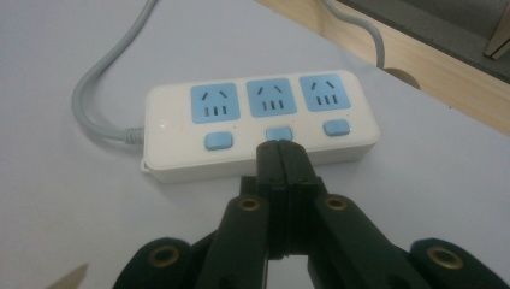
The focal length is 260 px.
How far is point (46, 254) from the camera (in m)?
0.17
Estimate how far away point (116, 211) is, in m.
0.18
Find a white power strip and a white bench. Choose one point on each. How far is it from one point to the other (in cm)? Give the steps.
White power strip: pixel (261, 123), depth ≈ 18.5 cm
White bench: pixel (72, 211), depth ≈ 18.1 cm
Difference in the image plane ≈ 14.5 cm
Depth difference = 18.5 − 18.1 = 0.4 cm
Total distance = √(difference in the image plane² + depth difference²) = √(14.5² + 0.4²) = 14.5 cm
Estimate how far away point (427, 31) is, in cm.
134.5
